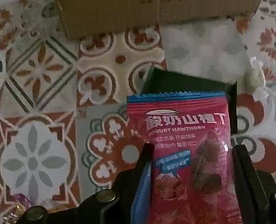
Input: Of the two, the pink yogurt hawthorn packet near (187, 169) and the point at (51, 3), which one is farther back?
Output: the point at (51, 3)
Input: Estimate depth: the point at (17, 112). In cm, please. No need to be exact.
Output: 23 centimetres
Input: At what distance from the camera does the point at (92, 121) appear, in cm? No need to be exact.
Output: 22 centimetres
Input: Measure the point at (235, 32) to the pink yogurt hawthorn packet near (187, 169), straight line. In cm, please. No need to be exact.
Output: 21 centimetres
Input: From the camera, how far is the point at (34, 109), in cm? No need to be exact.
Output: 23 centimetres
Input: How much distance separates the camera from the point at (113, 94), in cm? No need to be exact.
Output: 23 centimetres
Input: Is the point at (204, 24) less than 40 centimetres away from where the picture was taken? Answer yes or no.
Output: yes
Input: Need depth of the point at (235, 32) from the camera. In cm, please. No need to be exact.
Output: 26 centimetres
